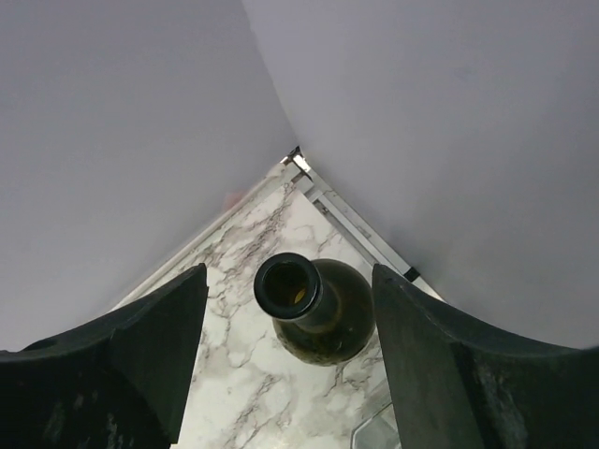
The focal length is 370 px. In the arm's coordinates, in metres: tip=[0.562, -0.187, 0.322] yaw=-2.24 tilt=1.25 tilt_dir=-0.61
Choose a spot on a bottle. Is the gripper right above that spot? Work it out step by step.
Bottle: at (316, 301)
Going straight down, the gripper lands at: (295, 282)
Error right in the picture ≈ 0.010 m
Error up in the picture ≈ -0.009 m
Picture right, in the arm's axes = (cos(yaw), sin(yaw)) = (cos(-2.24), sin(-2.24)) = (-0.620, -0.784)
Picture up, in the arm's axes = (-sin(yaw), cos(yaw)) = (0.784, -0.620)
Move = error right × picture right + error up × picture up = 0.010 × (-0.620, -0.784) + (-0.009) × (0.784, -0.620) = (-0.013, -0.002) m
New position = tip + move = (0.562, -0.187) + (-0.013, -0.002) = (0.549, -0.189) m
Distance to move = √((-0.013)² + (-0.002)²) = 0.013 m
Lined up (within 0.02 m)? 0.013 < 0.02, so yes
